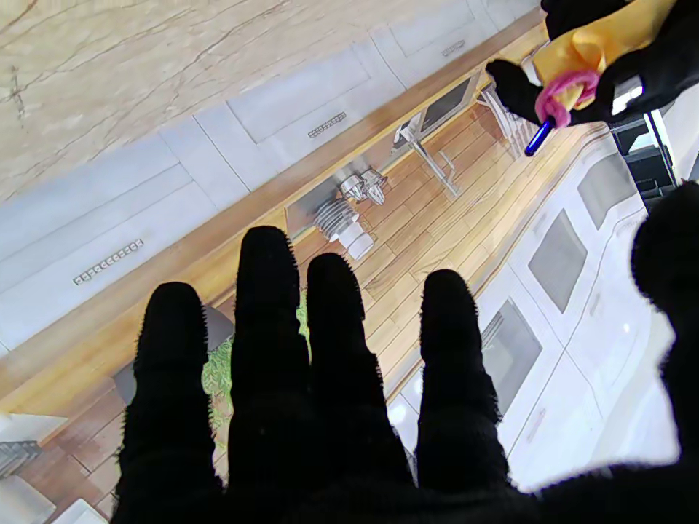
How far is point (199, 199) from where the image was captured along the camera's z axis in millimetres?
490

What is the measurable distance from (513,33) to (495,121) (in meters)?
0.278

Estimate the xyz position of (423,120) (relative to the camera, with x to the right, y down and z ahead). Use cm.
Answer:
(12.9, -24.9, 69.8)

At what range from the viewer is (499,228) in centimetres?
72.7

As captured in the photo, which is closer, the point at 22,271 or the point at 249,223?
the point at 22,271

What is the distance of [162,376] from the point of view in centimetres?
10.5

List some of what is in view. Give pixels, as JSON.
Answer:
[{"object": "pink band", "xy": [563, 93]}]

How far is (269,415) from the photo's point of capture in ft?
0.299

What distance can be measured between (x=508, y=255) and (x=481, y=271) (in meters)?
0.083

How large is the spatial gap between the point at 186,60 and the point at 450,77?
1.867 feet

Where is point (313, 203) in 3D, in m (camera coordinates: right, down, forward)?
(-0.051, -0.083, 0.563)

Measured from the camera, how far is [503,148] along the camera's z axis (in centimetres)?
77.9

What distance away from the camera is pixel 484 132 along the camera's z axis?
0.762m

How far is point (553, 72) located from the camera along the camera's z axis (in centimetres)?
20.9

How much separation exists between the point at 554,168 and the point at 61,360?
928 millimetres

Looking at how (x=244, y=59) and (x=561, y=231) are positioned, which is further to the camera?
(x=561, y=231)

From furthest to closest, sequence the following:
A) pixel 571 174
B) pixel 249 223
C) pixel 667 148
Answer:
pixel 667 148 → pixel 571 174 → pixel 249 223

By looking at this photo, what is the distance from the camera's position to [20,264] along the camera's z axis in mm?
386
